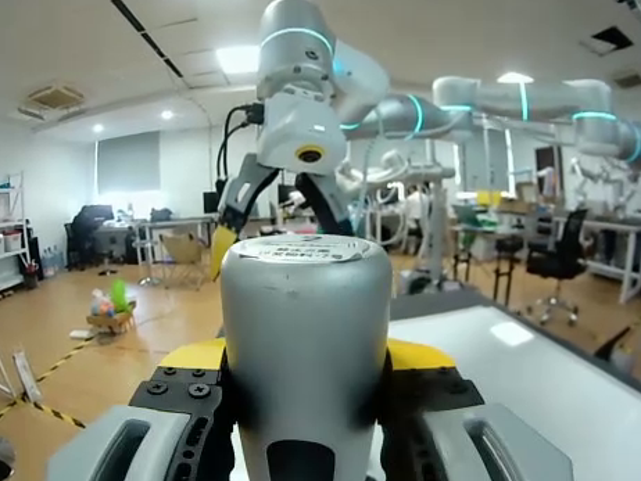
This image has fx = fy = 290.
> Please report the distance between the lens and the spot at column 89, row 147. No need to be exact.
It's 4.2 metres away.
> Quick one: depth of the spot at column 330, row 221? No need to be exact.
0.3 metres, roughly.
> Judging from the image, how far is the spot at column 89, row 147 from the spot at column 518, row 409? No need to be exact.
Roughly 6.4 metres.
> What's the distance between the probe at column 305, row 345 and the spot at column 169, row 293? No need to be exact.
The distance is about 3.6 metres.
